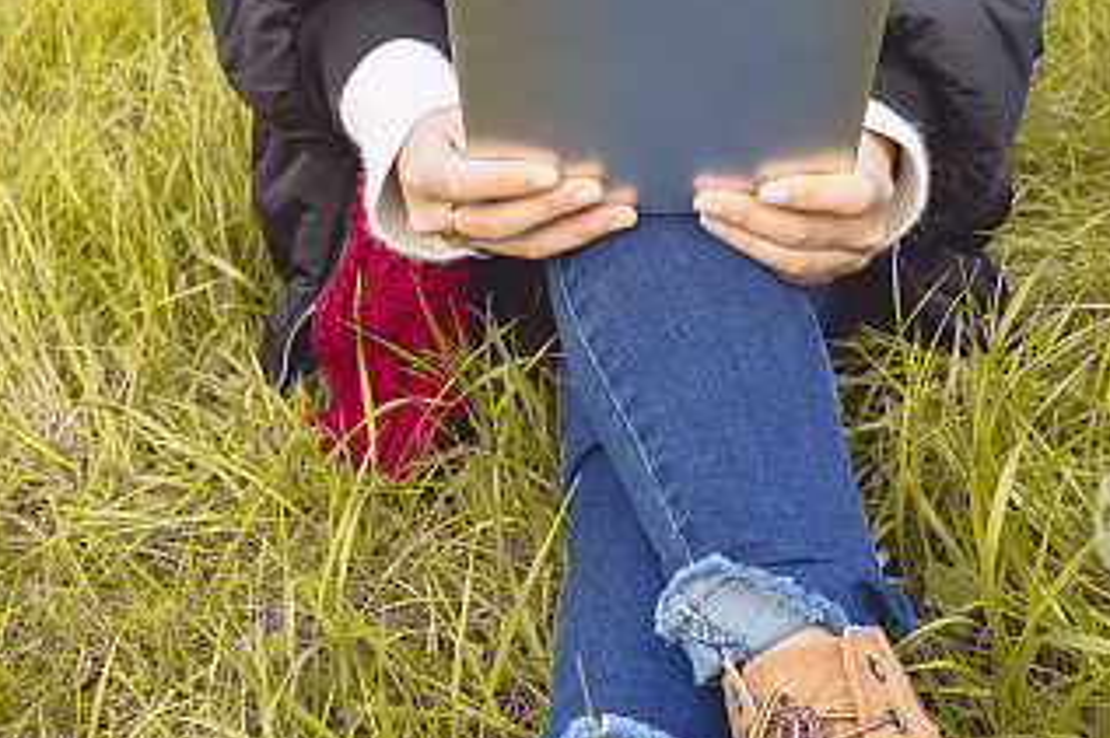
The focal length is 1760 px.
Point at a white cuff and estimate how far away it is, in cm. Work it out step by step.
Pixel: (390, 127)
Edge pixels: (397, 43), (397, 253)
Size in pixels = 253 - 43 = 210 px
Real size ≈ 9.2 cm
Depth = focal length × real size / size in pixels = 1760 × 9.2 / 210 = 77.1 cm
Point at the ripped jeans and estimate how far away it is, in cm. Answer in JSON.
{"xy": [688, 515], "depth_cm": 68.6}
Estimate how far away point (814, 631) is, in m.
0.666
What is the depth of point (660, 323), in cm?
71.1
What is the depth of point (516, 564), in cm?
84.8
